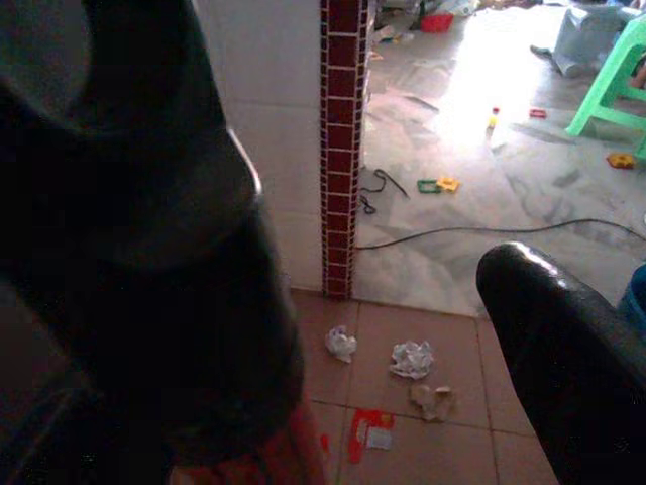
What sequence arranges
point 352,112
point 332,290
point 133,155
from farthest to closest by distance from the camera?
point 332,290 > point 352,112 > point 133,155

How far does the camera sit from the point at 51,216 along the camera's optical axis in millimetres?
62

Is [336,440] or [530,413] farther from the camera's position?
[336,440]

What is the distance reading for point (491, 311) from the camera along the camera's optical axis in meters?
0.094

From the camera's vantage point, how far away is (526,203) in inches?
53.02

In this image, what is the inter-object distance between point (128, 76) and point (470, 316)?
3.441 ft

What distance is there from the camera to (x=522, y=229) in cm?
125.3

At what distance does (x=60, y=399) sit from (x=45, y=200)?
3.1 centimetres

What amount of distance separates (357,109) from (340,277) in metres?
0.427

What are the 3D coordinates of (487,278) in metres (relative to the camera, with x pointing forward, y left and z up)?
(0.095, -0.038, -0.008)

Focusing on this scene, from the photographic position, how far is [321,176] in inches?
32.60

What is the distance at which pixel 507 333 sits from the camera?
0.287ft

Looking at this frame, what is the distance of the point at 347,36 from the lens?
2.096ft

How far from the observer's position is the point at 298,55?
2.232ft

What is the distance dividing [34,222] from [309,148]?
29.74 inches

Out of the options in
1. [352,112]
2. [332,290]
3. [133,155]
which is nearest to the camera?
[133,155]

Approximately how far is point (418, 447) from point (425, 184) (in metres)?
0.889

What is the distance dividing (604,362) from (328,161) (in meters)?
0.753

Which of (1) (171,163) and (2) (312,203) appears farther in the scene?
(2) (312,203)

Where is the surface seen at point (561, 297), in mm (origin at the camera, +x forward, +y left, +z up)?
(73, -43, -9)

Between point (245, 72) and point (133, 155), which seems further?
point (245, 72)

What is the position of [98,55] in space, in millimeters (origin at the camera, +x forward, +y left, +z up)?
(70, 38, 32)

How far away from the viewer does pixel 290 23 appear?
0.649 m
